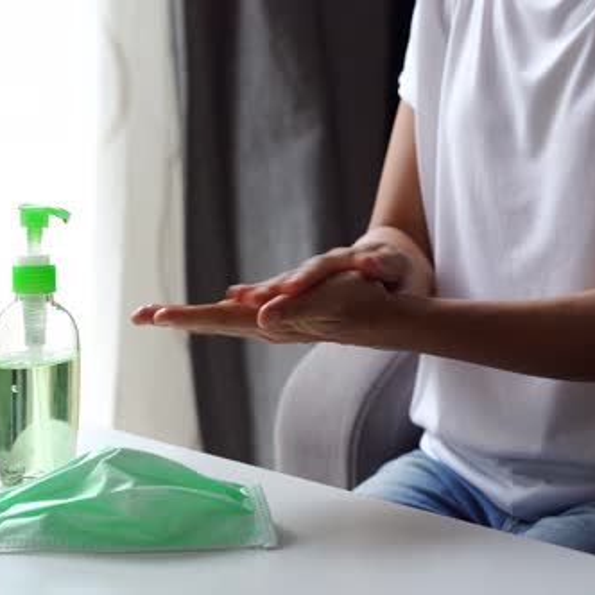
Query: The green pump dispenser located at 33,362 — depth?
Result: 93.8 centimetres, roughly.
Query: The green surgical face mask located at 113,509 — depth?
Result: 83.6 centimetres, roughly.
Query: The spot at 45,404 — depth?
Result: 94.4 centimetres, roughly.
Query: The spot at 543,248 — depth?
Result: 106.5 centimetres, roughly.
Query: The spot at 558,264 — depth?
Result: 105.6 centimetres, roughly.
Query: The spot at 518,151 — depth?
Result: 109.1 centimetres, roughly.
